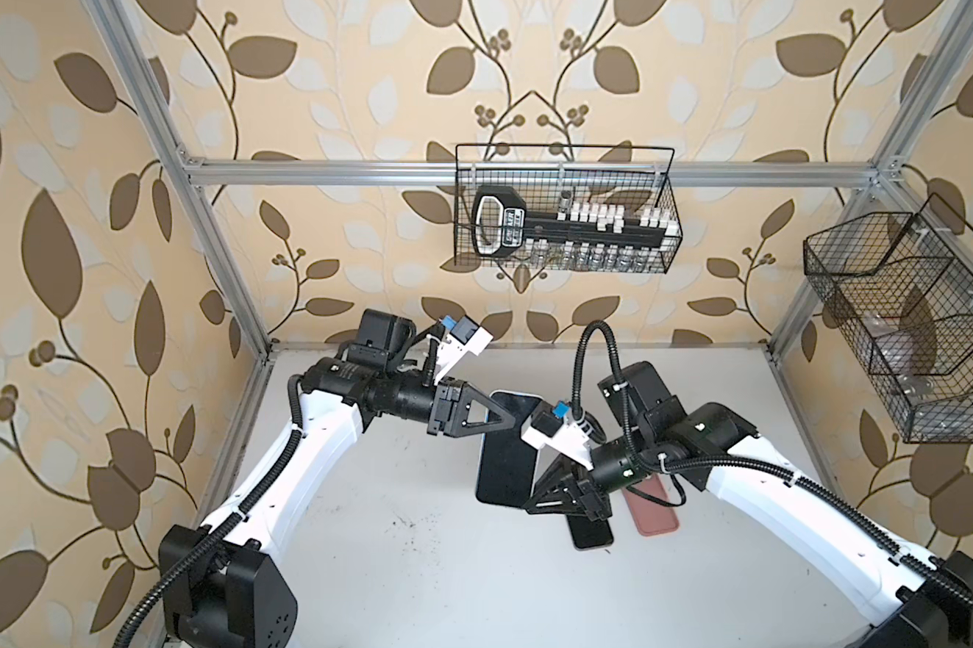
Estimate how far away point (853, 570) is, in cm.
44.7
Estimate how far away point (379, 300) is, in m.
1.167
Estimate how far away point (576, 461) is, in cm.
63.3
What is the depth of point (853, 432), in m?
1.013
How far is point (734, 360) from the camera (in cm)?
120.2
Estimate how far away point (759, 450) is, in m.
0.528
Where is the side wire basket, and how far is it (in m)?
(890, 285), 0.878 m
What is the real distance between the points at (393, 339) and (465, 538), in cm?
42.9
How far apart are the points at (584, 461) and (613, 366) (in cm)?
11.8
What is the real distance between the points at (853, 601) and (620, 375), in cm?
29.1
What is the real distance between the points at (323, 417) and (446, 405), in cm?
14.5
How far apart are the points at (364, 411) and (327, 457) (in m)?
0.069
